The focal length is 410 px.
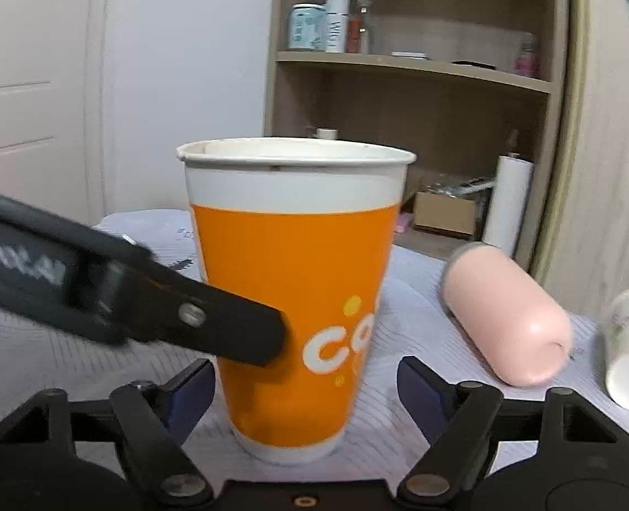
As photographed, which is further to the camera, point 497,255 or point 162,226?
point 162,226

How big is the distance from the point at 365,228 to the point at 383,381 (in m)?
0.13

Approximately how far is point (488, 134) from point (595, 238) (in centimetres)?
39.7

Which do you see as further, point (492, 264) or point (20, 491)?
point (492, 264)

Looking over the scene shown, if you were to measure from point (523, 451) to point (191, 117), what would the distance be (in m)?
1.23

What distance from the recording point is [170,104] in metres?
1.19

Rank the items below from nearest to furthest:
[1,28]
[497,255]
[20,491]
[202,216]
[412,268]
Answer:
[20,491] → [202,216] → [497,255] → [412,268] → [1,28]

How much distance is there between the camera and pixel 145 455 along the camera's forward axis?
6.1 centimetres

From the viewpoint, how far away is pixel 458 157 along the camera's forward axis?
855 mm

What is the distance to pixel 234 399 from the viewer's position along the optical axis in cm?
16.4

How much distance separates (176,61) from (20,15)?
547mm

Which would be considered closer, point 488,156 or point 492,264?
point 492,264

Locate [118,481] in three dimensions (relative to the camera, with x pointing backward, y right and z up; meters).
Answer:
(-0.052, -0.031, -0.035)

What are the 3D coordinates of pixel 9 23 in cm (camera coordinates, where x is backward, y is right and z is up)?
(-81.6, -88.5, 69.7)

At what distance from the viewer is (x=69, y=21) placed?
1.01 metres

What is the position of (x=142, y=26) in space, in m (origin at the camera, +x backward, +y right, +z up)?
(-1.129, -0.562, 0.766)

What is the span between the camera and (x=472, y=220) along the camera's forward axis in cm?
73.0

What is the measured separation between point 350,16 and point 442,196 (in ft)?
1.25

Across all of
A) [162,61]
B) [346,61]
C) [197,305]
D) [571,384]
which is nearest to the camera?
[197,305]

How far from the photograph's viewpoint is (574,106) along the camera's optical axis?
45.8cm

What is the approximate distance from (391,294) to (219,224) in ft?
0.75

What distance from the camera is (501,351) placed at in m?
0.23

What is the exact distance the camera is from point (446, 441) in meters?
0.07
